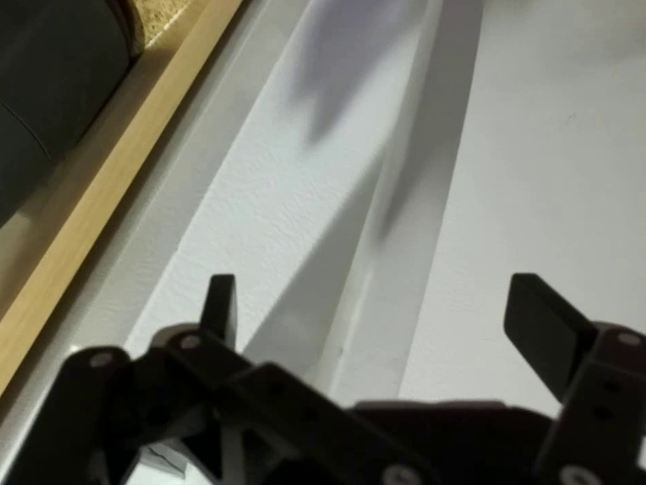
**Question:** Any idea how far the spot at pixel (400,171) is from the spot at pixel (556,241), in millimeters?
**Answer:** 251 mm.

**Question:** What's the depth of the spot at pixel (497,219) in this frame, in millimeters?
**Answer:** 332 mm.

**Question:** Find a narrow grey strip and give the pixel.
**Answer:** (135,276)

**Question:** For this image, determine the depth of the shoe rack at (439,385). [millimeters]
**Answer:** Not in frame.

